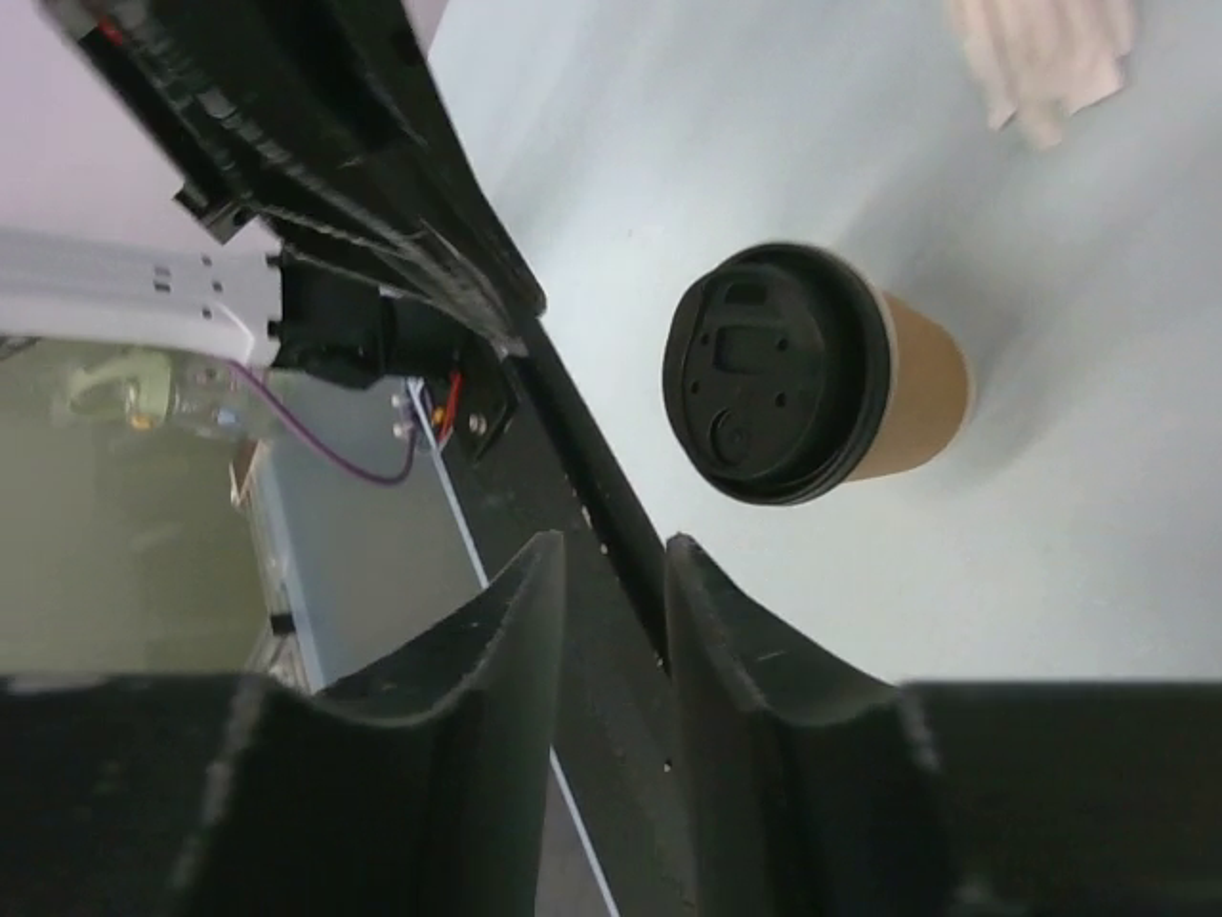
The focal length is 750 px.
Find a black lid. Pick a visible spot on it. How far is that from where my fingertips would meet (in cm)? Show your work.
Where the fingertips would meet: at (613, 548), depth: about 14.9 cm
Black lid: at (778, 352), depth: about 24.1 cm
Ahead = object depth - fingertip depth = 24.1 - 14.9 = 9.2 cm
Right of the fingertips: about 5.2 cm
Down from the fingertips: about -5.3 cm
Total distance = sqrt(ahead^2 + right^2 + down^2) = sqrt(9.2^2 + 5.2^2 + (-5.3)^2) = 11.8 cm
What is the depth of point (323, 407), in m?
0.83
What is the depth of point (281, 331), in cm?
47.5
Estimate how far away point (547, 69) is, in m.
0.53
